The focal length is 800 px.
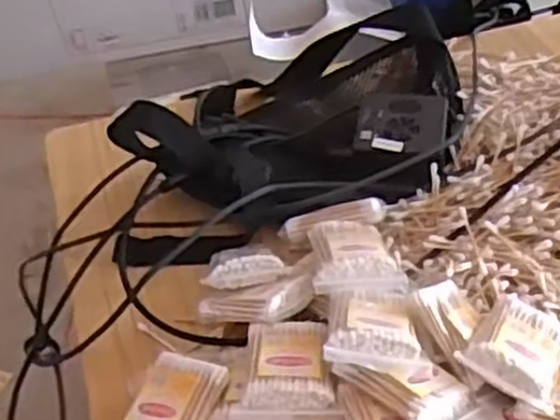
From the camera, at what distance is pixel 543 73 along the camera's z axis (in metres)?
0.761

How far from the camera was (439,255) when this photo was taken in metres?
0.576

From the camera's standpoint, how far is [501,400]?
0.484 metres

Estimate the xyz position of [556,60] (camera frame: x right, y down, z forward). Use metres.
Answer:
(0.279, -0.148, 0.798)

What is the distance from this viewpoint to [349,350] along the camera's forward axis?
47.3 centimetres

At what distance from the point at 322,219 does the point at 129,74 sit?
467 millimetres

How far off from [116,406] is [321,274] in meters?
0.167

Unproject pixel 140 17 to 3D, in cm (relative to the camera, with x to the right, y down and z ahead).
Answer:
(-16.1, -22.4, 97.3)

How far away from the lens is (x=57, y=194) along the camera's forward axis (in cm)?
72.5

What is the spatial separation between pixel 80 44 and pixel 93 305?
457 millimetres

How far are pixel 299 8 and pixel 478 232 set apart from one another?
1.543ft

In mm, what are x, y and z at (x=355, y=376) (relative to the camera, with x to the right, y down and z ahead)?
(48, 103, 485)

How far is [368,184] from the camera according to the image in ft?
2.150

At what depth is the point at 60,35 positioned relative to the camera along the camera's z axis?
0.972 m

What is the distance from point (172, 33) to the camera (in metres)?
0.990

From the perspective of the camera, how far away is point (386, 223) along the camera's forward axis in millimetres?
639

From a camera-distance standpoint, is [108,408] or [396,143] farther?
[396,143]

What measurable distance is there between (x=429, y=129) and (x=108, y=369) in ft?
1.056

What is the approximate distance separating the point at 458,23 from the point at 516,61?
12.5 cm
